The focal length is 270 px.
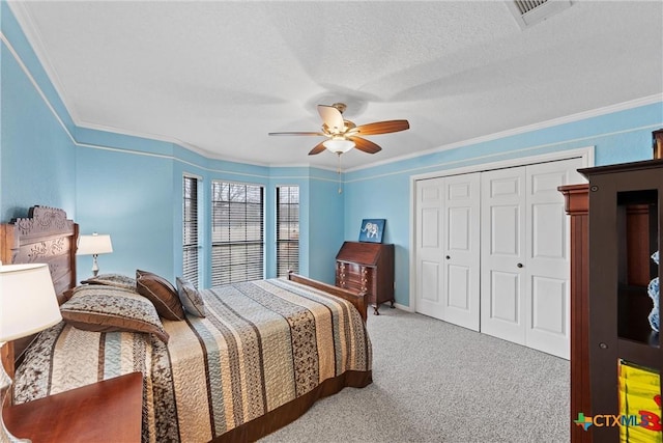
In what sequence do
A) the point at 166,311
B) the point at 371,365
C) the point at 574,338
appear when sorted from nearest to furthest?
the point at 574,338 → the point at 166,311 → the point at 371,365

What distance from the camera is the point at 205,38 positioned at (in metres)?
1.57

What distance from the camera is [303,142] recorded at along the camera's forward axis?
3662mm

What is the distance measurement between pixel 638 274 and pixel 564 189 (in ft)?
1.31

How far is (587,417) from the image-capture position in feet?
3.30

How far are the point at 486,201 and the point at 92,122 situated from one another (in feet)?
15.1

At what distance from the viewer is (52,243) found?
1.86m

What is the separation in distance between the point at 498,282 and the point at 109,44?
4.18 metres

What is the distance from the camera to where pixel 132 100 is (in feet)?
7.89

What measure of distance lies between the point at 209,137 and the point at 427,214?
3166 millimetres

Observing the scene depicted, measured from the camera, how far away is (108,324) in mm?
1445

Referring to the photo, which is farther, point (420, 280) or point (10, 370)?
point (420, 280)

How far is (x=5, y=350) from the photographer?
1142 millimetres

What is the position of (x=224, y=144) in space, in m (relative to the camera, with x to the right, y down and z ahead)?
(-1.46, -1.05, 3.74)

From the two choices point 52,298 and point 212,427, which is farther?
point 212,427

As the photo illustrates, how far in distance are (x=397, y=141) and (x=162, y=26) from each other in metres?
2.78

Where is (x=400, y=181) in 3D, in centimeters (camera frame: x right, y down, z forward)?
(111, -65, 442)

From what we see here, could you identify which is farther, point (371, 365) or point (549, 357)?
point (549, 357)

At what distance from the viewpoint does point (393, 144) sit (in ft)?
12.4

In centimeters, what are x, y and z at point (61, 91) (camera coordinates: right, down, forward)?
(-219, -105, 222)

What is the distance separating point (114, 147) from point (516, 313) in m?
5.01

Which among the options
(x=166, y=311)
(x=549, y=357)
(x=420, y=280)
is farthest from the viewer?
(x=420, y=280)

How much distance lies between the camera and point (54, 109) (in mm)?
2090
